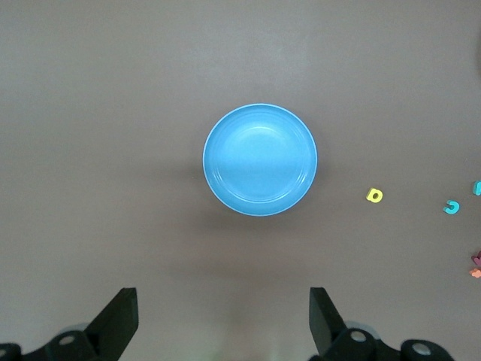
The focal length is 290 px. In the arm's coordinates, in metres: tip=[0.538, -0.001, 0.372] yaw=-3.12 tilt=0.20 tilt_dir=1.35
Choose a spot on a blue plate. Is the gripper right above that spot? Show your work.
Blue plate: pixel (259, 150)
Going straight down, the gripper lands at: (246, 160)
Gap right in the picture ≈ 0.023 m
Gap up in the picture ≈ 0.017 m
Picture right, in the arm's axes = (cos(yaw), sin(yaw)) = (cos(-3.12), sin(-3.12)) = (-1.000, -0.022)
Picture up, in the arm's axes = (-sin(yaw), cos(yaw)) = (0.022, -1.000)
Move = gap right × picture right + gap up × picture up = 0.023 × (-1.000, -0.022) + 0.017 × (0.022, -1.000) = (-0.023, -0.018) m
Goal = tip + move = (0.538, -0.001) + (-0.023, -0.018) = (0.515, -0.019) m
Distance to move = √((-0.023)² + (-0.018)²) = 0.029 m
Lined up (within 0.02 m)? 0.029 ≥ 0.02, so no
